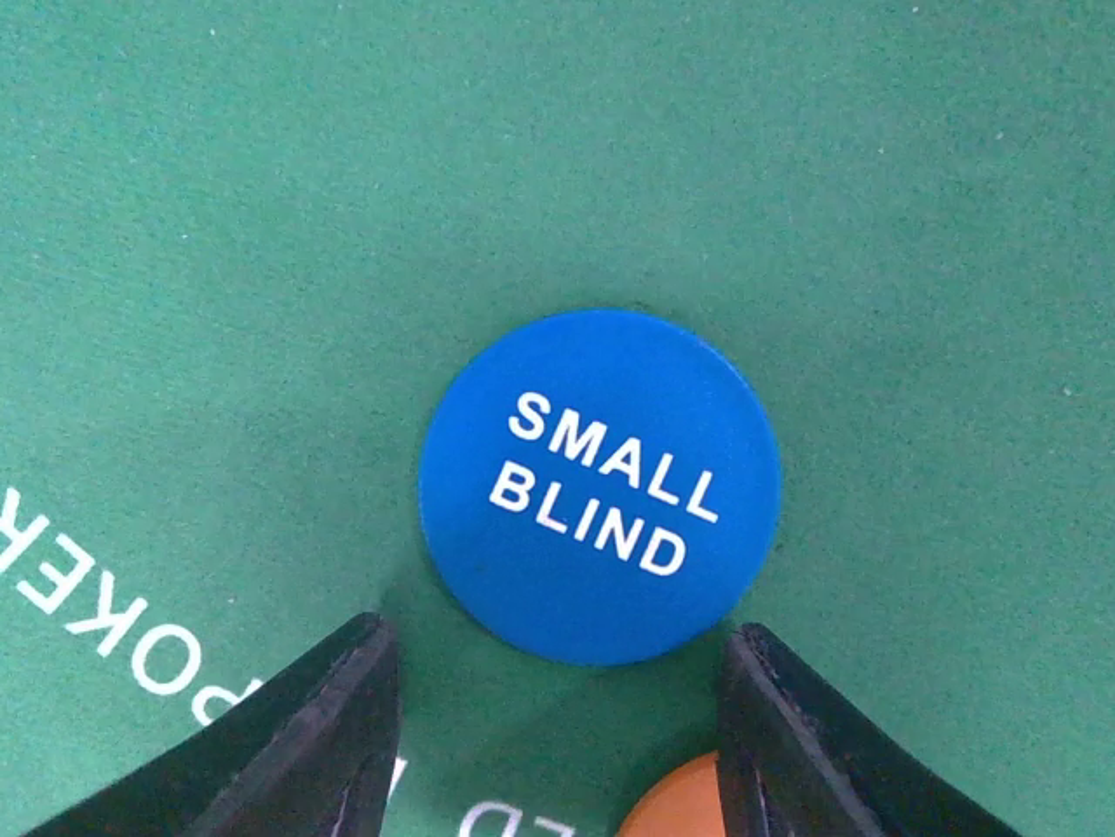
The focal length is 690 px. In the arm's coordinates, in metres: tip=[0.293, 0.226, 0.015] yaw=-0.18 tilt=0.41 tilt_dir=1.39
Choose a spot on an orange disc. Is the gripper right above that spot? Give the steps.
Orange disc: at (680, 806)
Spot straight below the gripper: (566, 659)
Error right in the image: about 0.017 m
Error up in the image: about -0.021 m
Image right, in the arm's axes = (cos(yaw), sin(yaw)) = (cos(-0.18), sin(-0.18)) = (0.984, -0.179)
Image up, in the arm's axes = (-sin(yaw), cos(yaw)) = (0.179, 0.984)
Move = error right * image right + error up * image up = 0.017 * (0.984, -0.179) + (-0.021) * (0.179, 0.984) = (0.013, -0.024) m
Goal = tip + move = (0.293, 0.226) + (0.013, -0.024) = (0.306, 0.202) m
Distance to move = sqrt(0.013^2 + (-0.024)^2) = 0.027 m
Lined up (within 0.02 m)? 0.027 >= 0.02, so no
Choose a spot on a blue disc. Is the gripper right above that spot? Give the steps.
Blue disc: at (598, 480)
Spot straight below the gripper: (566, 659)
Error right in the image: about 0.005 m
Error up in the image: about 0.025 m
Image right, in the arm's axes = (cos(yaw), sin(yaw)) = (cos(-0.18), sin(-0.18)) = (0.984, -0.179)
Image up, in the arm's axes = (-sin(yaw), cos(yaw)) = (0.179, 0.984)
Move = error right * image right + error up * image up = 0.005 * (0.984, -0.179) + 0.025 * (0.179, 0.984) = (0.009, 0.024) m
Goal = tip + move = (0.293, 0.226) + (0.009, 0.024) = (0.302, 0.250) m
Distance to move = sqrt(0.009^2 + 0.024^2) = 0.026 m
Lined up (within 0.02 m)? 0.026 >= 0.02, so no
